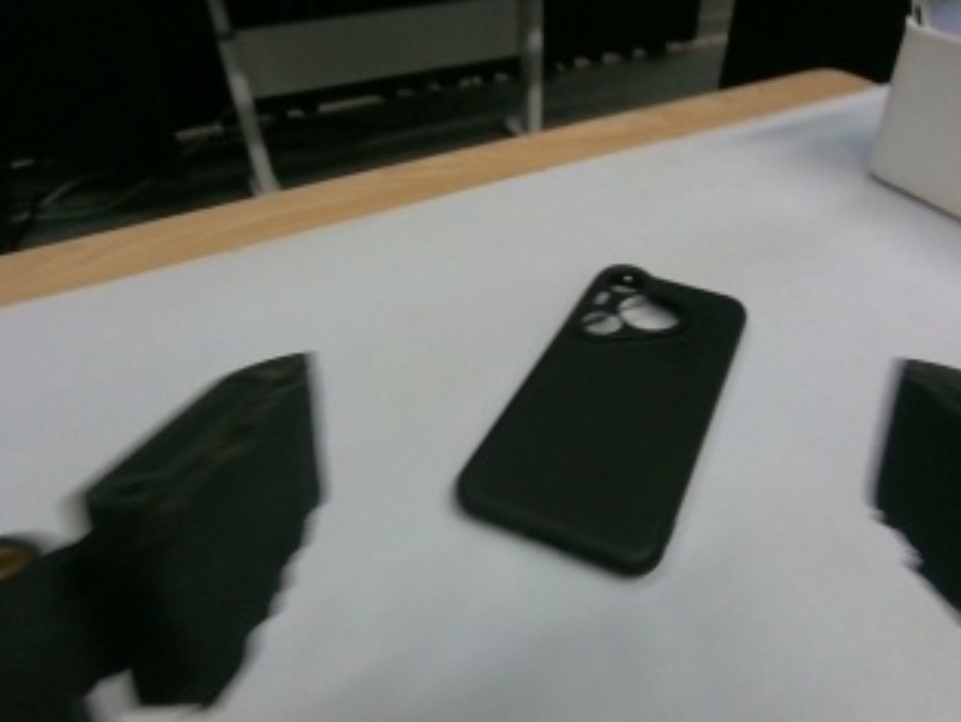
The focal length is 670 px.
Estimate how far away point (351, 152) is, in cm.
189.1
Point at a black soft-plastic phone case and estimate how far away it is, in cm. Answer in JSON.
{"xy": [575, 474], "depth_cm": 24.5}
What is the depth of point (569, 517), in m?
0.230
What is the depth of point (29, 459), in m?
0.258
